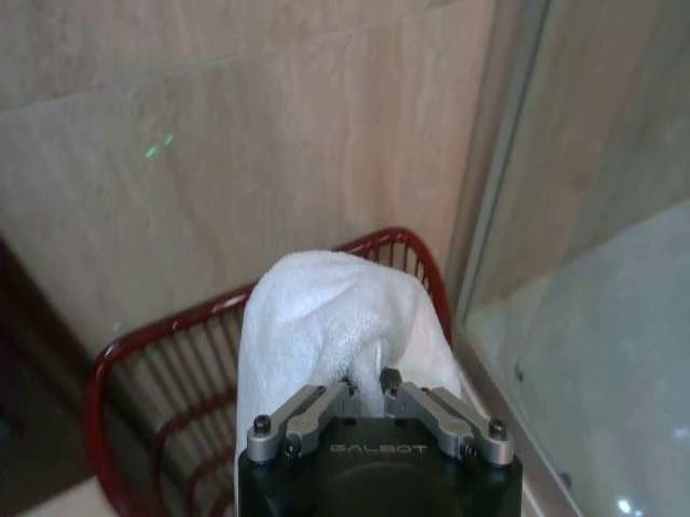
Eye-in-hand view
<question>Tell me how far into the scene pixel (633, 154) sits, measured from the camera.</question>
<answer>roughly 33.3 cm</answer>
<question>please estimate depth for pixel (132, 172)</question>
<answer>roughly 32.7 cm</answer>
<question>I want to know how far the red hamper at (152, 354) is from the camera.</question>
<answer>roughly 43.6 cm</answer>
<question>Checking: how far is the white towel at (329, 317) from my camera right now?</question>
<answer>roughly 18.9 cm</answer>
<question>At what distance from the camera does pixel (341, 136) appear?</question>
<answer>roughly 39.2 cm</answer>
<question>Need depth of pixel (419, 191) from the camera.</question>
<answer>roughly 48.5 cm</answer>
